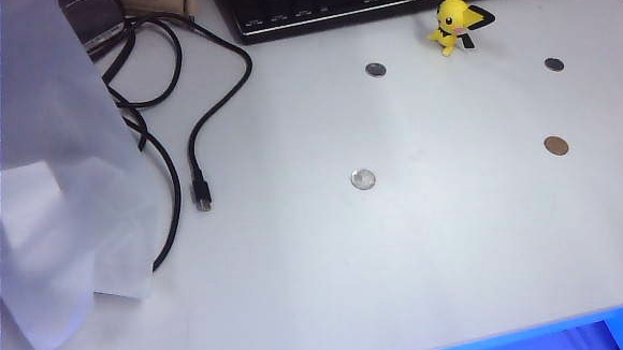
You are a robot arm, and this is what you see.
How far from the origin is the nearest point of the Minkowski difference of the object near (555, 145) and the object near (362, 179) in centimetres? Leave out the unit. 15.4
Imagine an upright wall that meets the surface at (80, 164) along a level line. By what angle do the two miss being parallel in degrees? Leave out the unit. 88
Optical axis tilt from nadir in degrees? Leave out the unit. 36
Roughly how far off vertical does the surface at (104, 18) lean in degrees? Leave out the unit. 4
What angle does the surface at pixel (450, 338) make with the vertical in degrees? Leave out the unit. 90
